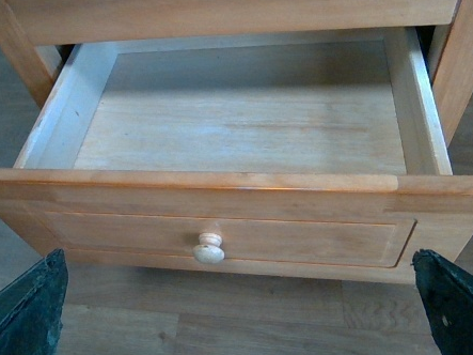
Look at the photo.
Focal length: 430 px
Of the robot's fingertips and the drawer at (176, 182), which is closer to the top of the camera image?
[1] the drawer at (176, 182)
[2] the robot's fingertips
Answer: [1]
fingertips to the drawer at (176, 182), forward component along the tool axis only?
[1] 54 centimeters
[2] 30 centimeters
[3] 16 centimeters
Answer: [3]
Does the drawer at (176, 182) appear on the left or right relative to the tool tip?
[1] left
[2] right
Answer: [1]
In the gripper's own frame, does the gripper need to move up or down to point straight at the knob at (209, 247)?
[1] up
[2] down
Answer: [2]
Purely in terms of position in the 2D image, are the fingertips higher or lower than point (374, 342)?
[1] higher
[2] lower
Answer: [1]
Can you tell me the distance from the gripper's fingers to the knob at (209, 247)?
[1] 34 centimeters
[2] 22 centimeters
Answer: [2]
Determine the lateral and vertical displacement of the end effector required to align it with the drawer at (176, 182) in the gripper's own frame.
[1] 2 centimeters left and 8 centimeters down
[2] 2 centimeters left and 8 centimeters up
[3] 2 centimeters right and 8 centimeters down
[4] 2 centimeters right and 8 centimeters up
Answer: [1]
